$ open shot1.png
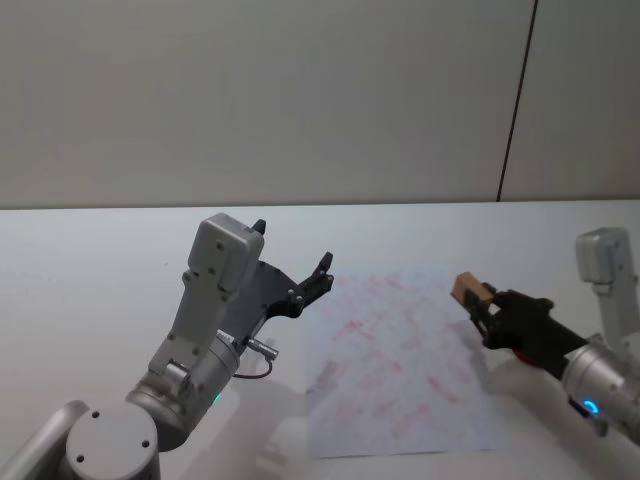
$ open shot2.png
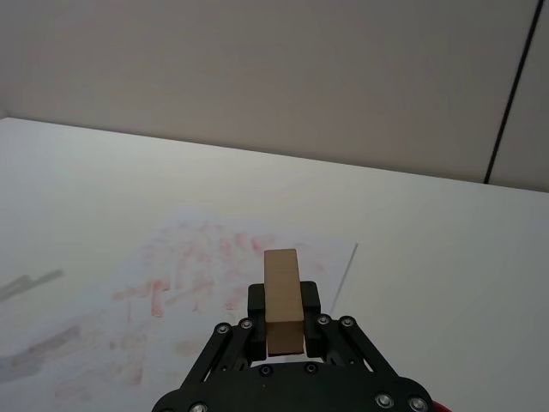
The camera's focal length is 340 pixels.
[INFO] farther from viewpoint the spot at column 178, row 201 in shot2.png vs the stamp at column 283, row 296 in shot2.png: the spot at column 178, row 201 in shot2.png
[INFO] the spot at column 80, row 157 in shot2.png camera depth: 532 millimeters
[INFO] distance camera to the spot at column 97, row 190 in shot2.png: 442 millimeters
